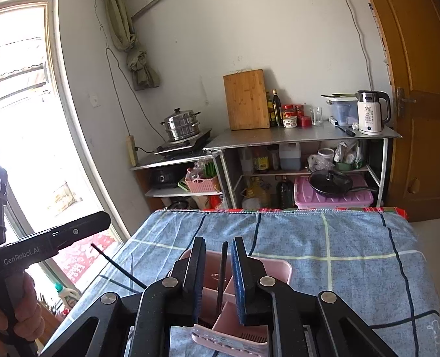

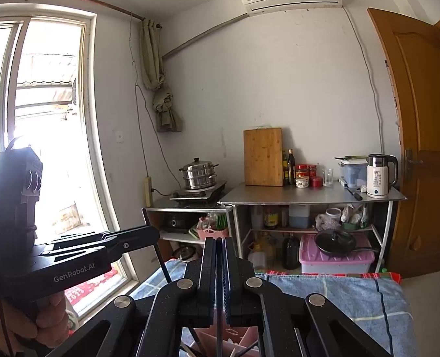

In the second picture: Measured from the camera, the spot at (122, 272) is 1.4 m away.
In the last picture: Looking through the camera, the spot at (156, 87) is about 1.6 m away.
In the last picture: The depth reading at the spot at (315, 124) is 1.3 m.
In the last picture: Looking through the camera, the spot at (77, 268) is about 0.1 m away.
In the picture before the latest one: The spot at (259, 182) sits 1.6 m from the camera.
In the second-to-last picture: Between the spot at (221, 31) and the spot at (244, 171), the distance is 1.1 m.
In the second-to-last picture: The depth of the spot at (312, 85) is 1.2 m.
